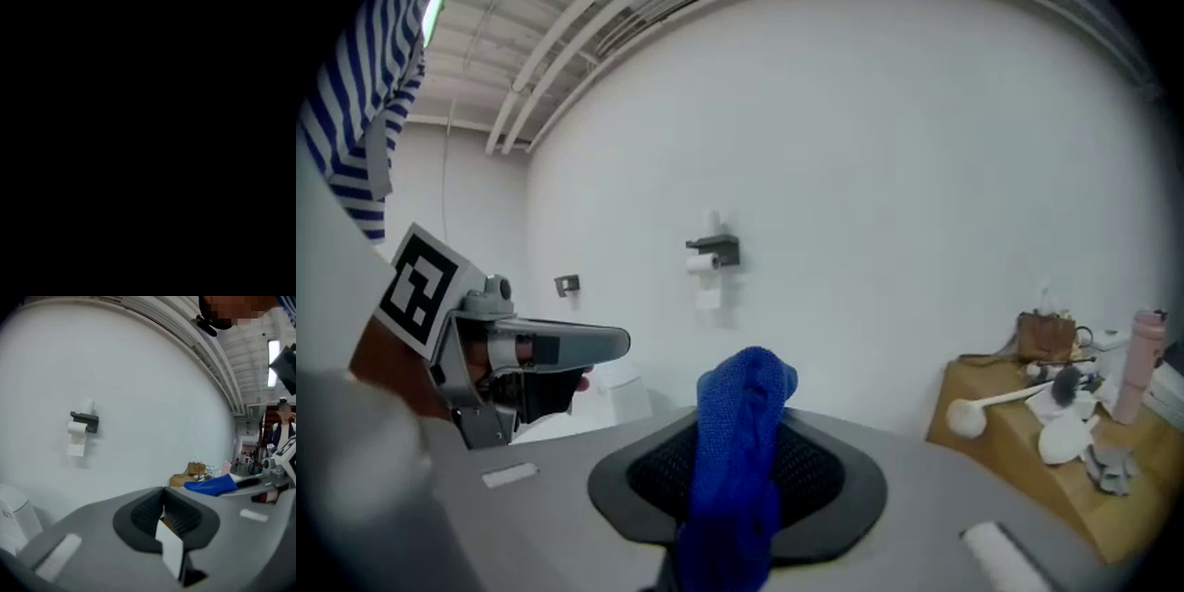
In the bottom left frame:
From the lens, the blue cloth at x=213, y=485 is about 0.127 m away.
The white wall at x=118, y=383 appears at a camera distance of 0.626 m.
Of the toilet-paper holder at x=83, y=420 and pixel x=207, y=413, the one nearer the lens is the toilet-paper holder at x=83, y=420.
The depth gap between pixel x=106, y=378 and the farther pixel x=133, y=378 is 0.099 m.
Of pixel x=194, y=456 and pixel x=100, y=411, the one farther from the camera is pixel x=194, y=456.
